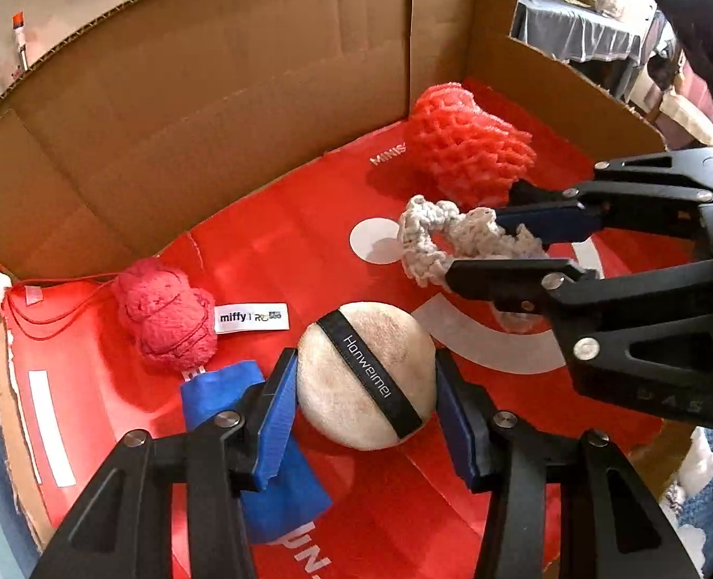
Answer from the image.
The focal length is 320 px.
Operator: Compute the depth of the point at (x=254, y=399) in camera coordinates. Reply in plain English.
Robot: The distance between the lens and the point at (x=254, y=399) is 9.0 cm.
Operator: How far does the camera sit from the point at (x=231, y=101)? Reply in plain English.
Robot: In this image, the depth of the point at (x=231, y=101) is roughly 13.4 cm.
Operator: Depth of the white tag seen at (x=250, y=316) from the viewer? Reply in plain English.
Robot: The distance from the camera to the white tag seen at (x=250, y=316) is 14.4 cm.
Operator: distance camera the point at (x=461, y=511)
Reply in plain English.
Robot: The z-distance from the camera to the point at (x=461, y=511) is 10.7 cm.
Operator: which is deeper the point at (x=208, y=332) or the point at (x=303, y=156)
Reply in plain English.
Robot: In this photo, of the point at (x=208, y=332) and the point at (x=303, y=156), the more distant one is the point at (x=303, y=156).
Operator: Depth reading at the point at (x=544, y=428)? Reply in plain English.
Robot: The point at (x=544, y=428) appears at a camera distance of 12.2 cm.
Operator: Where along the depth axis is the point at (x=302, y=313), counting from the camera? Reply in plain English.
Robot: The point at (x=302, y=313) appears at a camera distance of 15.2 cm.
